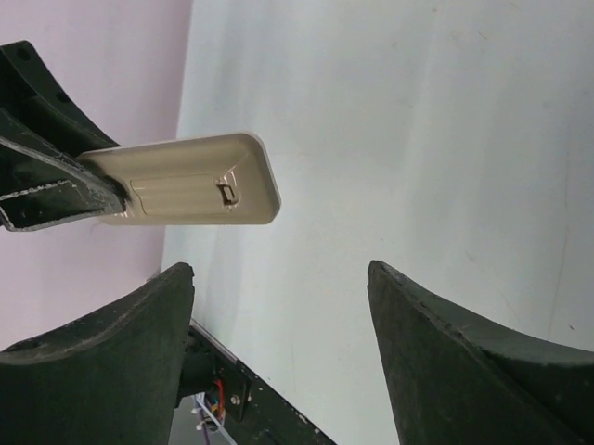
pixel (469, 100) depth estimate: 34.2 centimeters
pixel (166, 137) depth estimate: 81.6 centimeters
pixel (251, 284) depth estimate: 57.3 centimeters
